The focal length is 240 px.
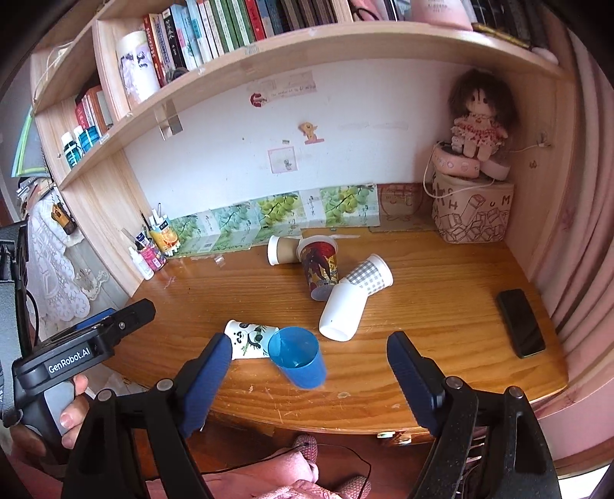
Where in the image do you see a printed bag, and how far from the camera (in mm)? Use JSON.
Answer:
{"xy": [472, 213], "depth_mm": 443}

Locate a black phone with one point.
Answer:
[521, 323]

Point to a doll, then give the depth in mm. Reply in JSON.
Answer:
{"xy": [478, 123], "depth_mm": 336}

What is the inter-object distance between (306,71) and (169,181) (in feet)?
1.79

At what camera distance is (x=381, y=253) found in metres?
0.54

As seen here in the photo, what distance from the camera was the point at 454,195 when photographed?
0.43 meters

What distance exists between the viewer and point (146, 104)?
22.6 cm

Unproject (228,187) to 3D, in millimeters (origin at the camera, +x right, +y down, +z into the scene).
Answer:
(-247, -250, 652)

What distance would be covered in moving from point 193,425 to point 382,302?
0.41 metres

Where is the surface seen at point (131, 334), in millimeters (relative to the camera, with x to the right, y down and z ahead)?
(-503, 177, 506)

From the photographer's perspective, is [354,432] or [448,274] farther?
[448,274]

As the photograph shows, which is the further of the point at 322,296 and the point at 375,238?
the point at 375,238

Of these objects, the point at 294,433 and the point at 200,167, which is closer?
the point at 200,167

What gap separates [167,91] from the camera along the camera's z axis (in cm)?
21.6

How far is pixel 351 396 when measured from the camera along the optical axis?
1.051 ft

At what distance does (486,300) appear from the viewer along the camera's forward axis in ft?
1.23

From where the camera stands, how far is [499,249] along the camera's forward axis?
457 millimetres

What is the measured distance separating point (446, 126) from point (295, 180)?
435 mm

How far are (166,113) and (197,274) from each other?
456 mm

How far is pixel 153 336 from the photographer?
1.600ft
